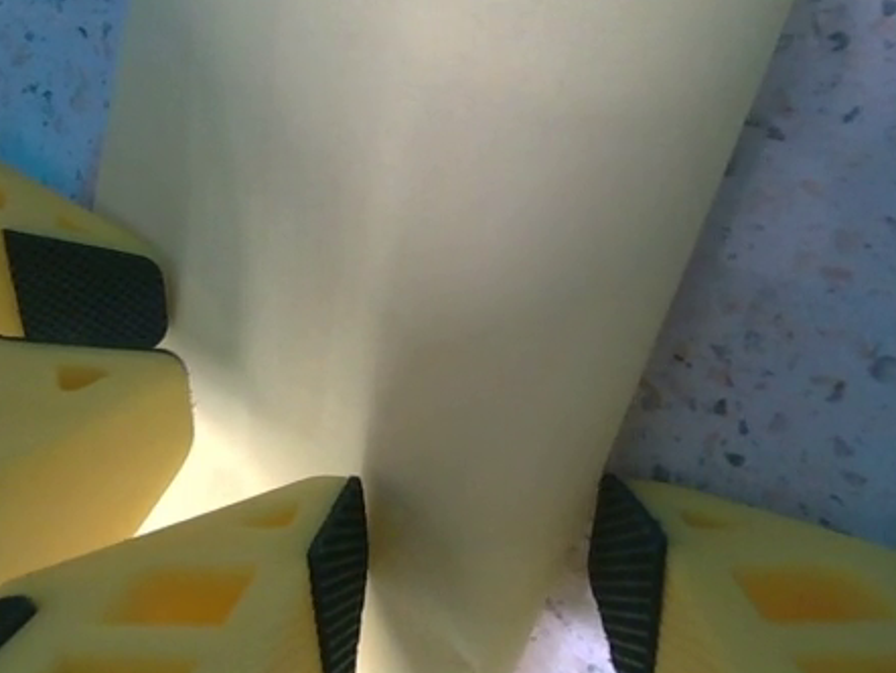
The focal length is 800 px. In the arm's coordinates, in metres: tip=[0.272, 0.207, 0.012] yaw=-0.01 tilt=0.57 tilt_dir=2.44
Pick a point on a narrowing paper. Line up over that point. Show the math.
Narrowing paper: pixel (491, 73)
Spot straight below the gripper: (503, 500)
Offset right in the picture ≈ -0.001 m
Offset up in the picture ≈ 0.052 m
Picture right, in the arm's axes = (cos(yaw), sin(yaw)) = (cos(-0.01), sin(-0.01)) = (1.000, -0.010)
Picture up, in the arm's axes = (-sin(yaw), cos(yaw)) = (0.010, 1.000)
Move = offset right × picture right + offset up × picture up = -0.001 × (1.000, -0.010) + 0.052 × (0.010, 1.000) = (0.000, 0.052) m
Goal = tip + move = (0.272, 0.207) + (0.000, 0.052) = (0.272, 0.259) m
Distance to move = √(0.000² + 0.052²) = 0.052 m
Lined up before the move (within 0.02 m)? 0.052 ≥ 0.02, so no
